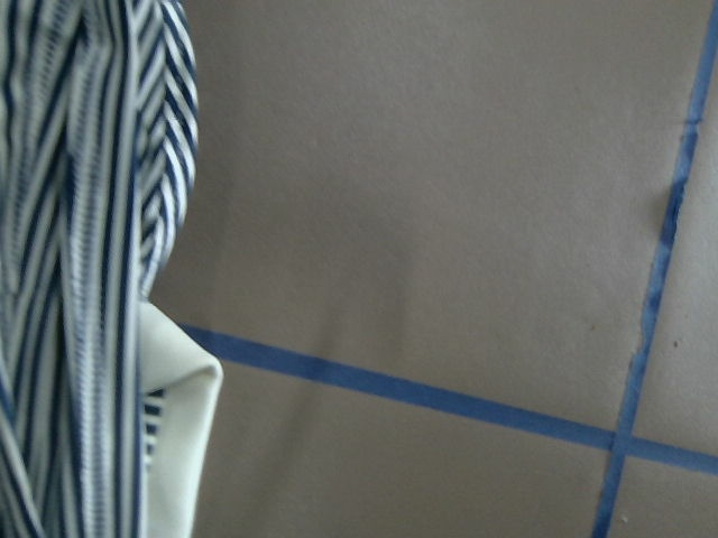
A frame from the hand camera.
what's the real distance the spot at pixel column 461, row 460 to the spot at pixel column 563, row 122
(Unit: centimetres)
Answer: Looks like 16.9 centimeters.
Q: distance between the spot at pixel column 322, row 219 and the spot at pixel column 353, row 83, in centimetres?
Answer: ~6.0 centimeters
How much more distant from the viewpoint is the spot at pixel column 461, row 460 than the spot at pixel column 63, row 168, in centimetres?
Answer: I'd say 6.2 centimeters.
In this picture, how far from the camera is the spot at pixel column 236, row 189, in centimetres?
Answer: I'd estimate 20.6 centimeters.
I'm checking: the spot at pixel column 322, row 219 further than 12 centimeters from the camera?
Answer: Yes
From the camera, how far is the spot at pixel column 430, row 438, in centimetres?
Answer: Around 23.1 centimeters.
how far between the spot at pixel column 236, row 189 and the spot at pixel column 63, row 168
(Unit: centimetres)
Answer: Close to 6.0 centimeters.
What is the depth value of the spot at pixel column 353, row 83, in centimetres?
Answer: The depth is 22.2 centimeters.
